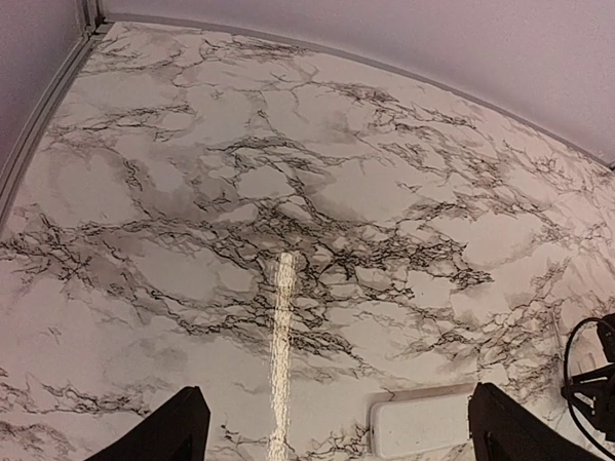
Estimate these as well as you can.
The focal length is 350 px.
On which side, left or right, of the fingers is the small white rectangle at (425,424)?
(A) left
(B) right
(B) right
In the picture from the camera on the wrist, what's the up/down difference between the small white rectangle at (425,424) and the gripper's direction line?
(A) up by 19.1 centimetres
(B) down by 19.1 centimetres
(B) down by 19.1 centimetres
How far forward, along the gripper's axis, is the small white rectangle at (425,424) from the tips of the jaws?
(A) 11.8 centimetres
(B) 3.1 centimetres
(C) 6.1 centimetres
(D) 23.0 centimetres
(A) 11.8 centimetres
